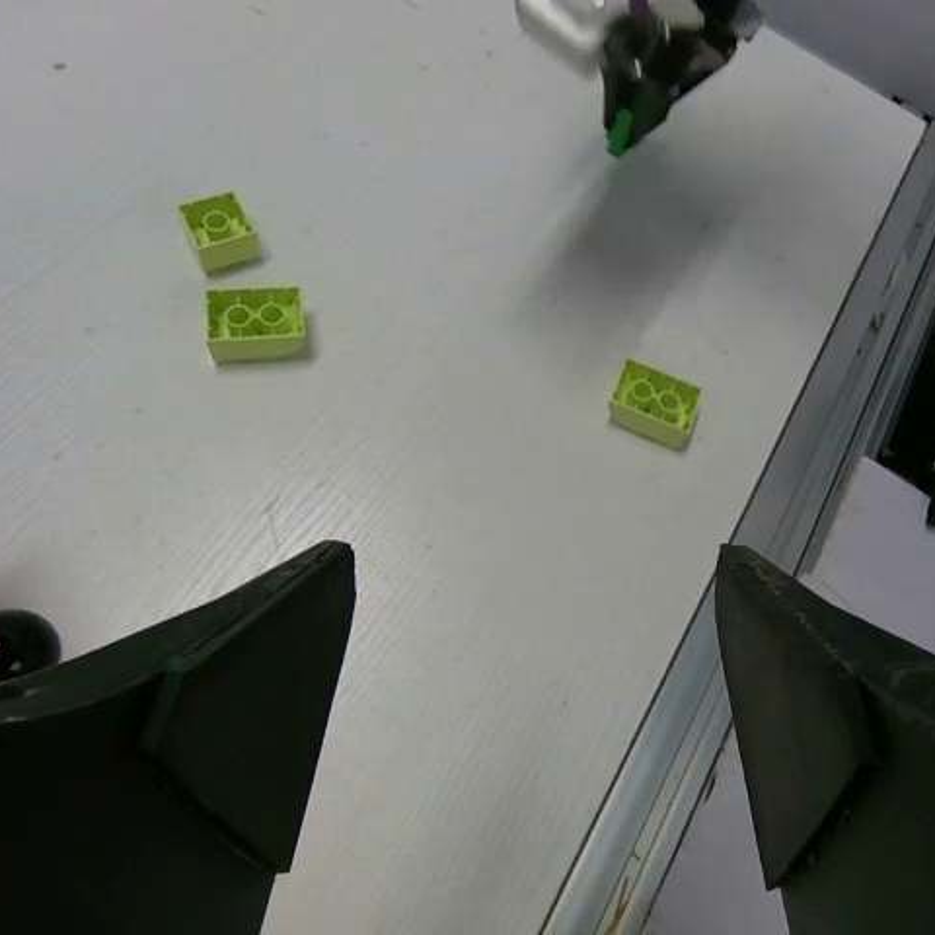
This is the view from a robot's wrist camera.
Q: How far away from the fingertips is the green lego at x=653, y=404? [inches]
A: 11.3 inches
